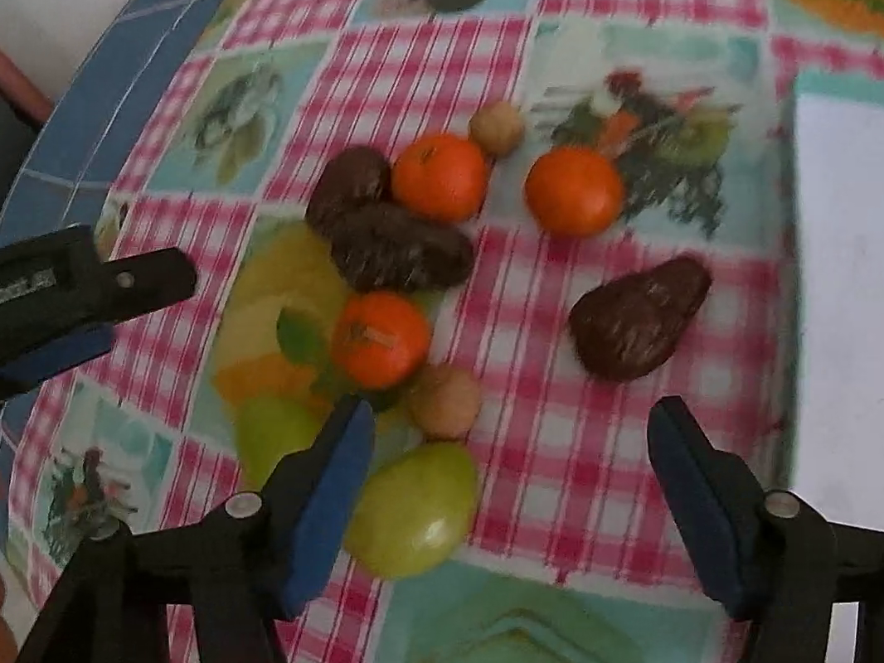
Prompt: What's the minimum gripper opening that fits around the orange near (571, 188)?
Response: 3.7 cm

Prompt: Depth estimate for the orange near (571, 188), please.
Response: 17.7 cm

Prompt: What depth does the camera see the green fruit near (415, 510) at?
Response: 14.1 cm

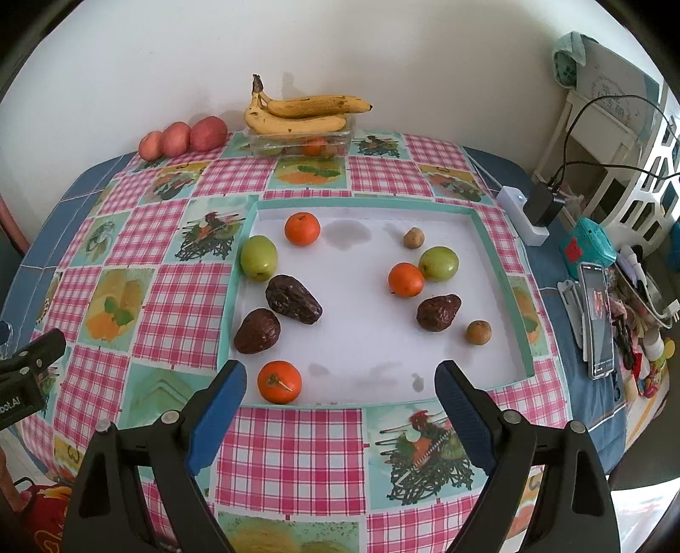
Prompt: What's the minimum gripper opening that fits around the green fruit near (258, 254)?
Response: 3.8 cm

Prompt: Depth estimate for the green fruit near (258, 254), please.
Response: 24.5 cm

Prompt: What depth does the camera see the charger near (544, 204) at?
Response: 28.6 cm

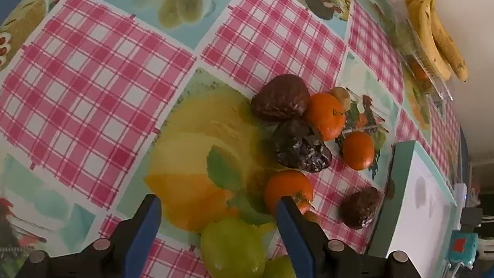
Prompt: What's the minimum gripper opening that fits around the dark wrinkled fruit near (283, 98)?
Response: 3.1 cm

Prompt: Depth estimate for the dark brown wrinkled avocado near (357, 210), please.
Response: 16.9 cm

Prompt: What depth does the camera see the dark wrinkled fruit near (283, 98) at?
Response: 15.6 cm

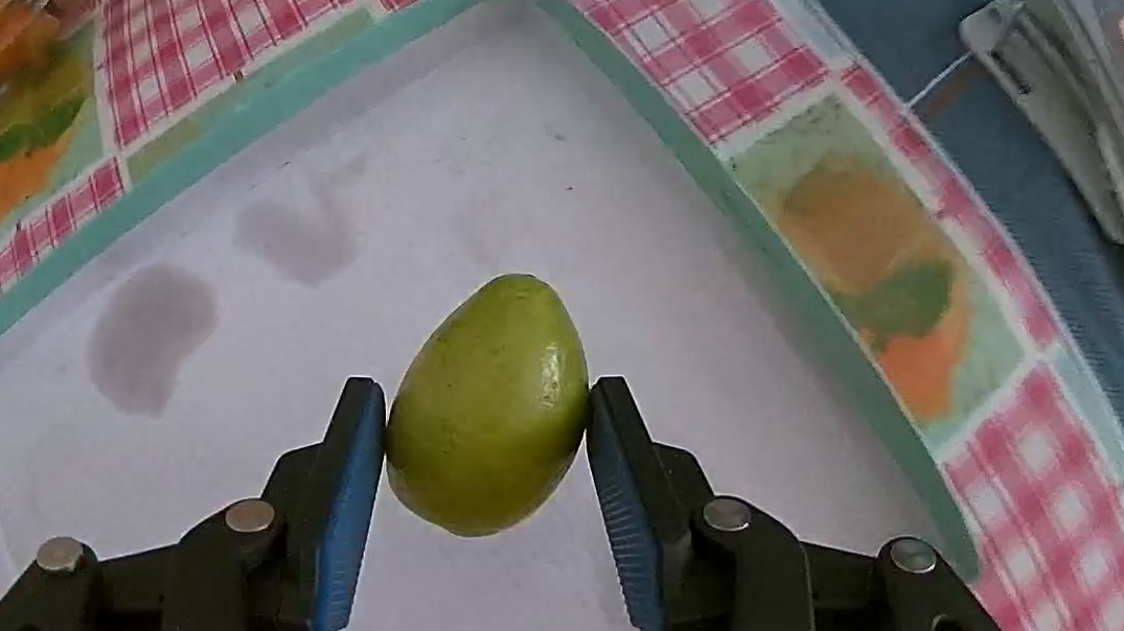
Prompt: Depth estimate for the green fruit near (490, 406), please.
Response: 10.3 cm

